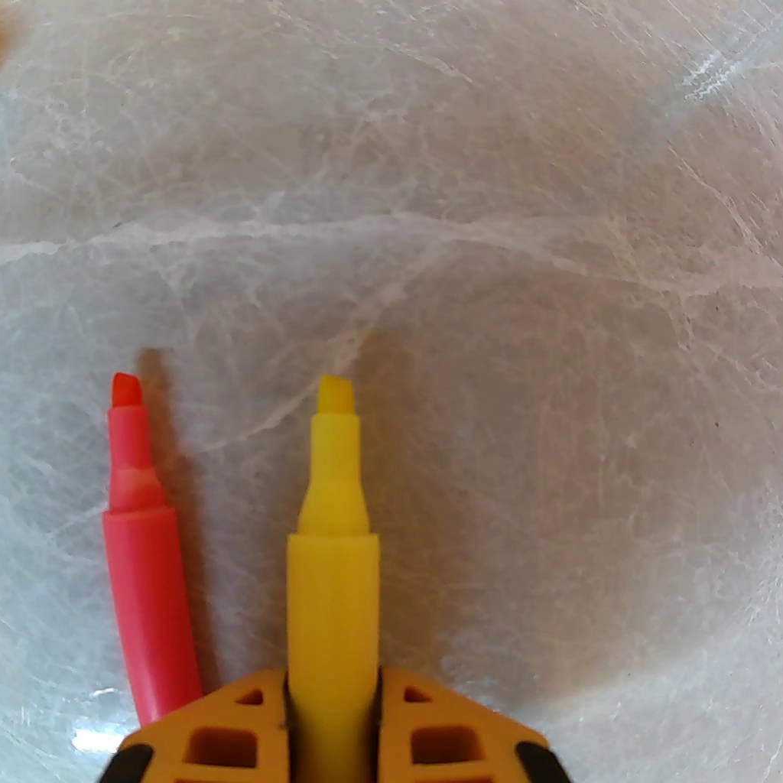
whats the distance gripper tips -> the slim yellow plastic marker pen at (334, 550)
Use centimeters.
3.1 cm
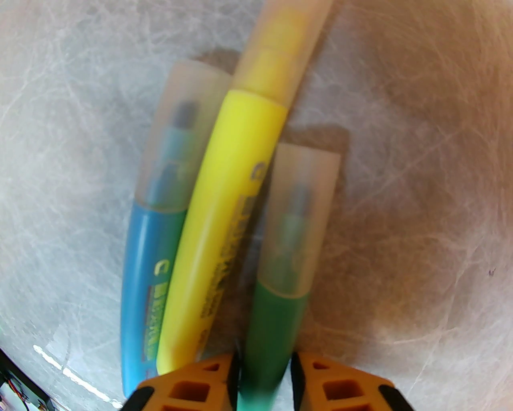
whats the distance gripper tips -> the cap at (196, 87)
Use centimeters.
8.9 cm
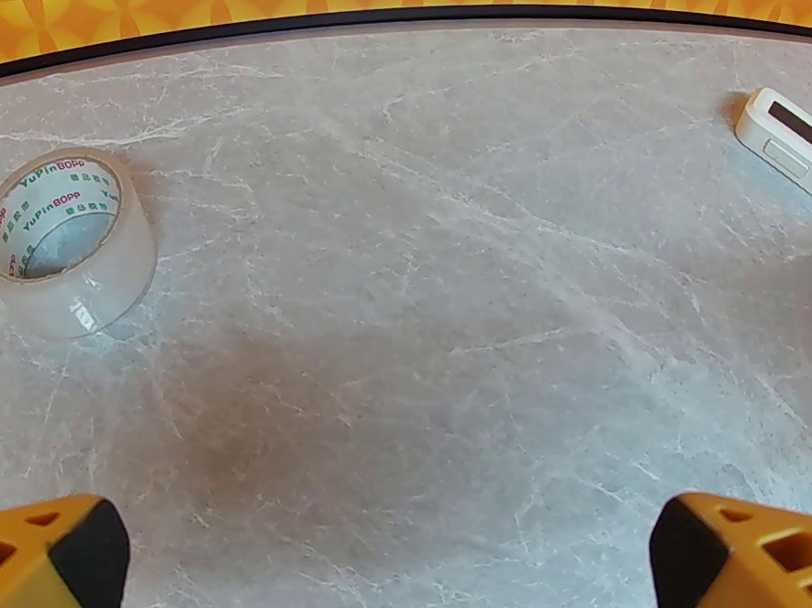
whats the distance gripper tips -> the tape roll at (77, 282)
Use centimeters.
20.8 cm
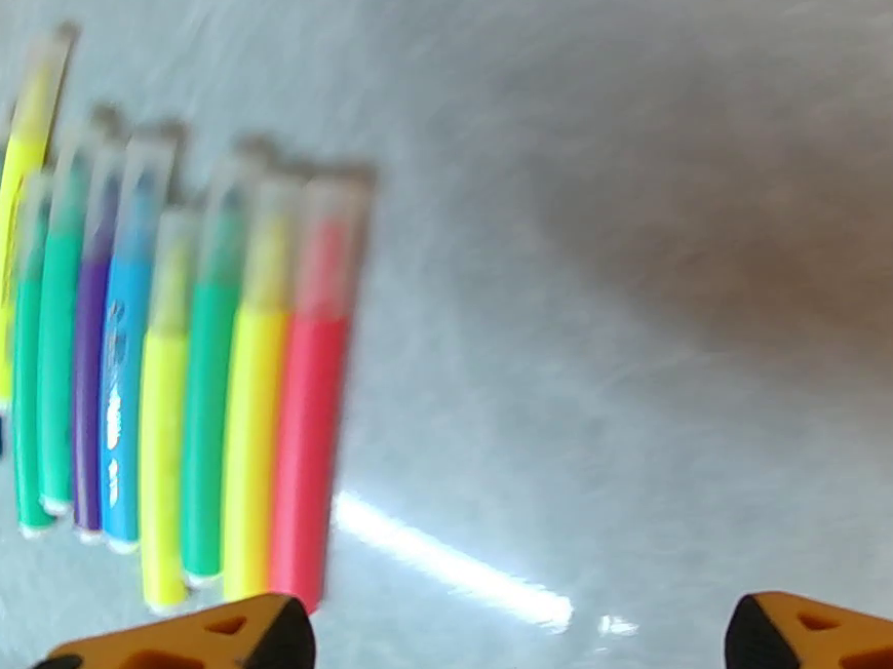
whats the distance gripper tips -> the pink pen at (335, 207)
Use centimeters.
12.7 cm
